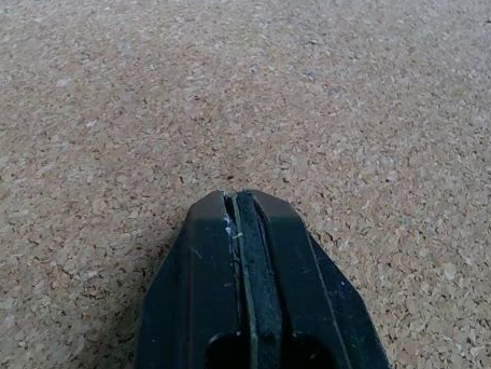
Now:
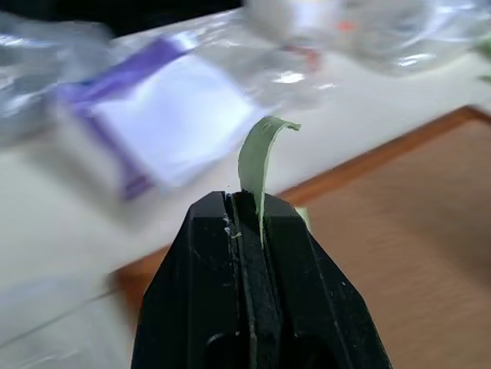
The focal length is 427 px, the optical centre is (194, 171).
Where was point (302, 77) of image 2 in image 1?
out of view
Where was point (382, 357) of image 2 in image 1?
on the gripper
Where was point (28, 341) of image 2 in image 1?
out of view
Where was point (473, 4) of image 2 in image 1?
out of view
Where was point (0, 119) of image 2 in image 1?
out of view
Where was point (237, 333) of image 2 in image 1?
on the gripper
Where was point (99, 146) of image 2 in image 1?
out of view
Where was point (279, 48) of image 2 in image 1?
out of view
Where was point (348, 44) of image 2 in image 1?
out of view
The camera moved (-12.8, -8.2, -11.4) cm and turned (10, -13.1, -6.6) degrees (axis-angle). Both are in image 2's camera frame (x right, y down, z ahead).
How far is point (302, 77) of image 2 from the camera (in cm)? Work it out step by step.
Same point in image 1: out of view, so can't triangulate
Depth ≈ 49.5 cm
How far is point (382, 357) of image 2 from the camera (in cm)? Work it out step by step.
Same point in image 1: it moves with the camera, so can't triangulate
Depth ≈ 5.8 cm
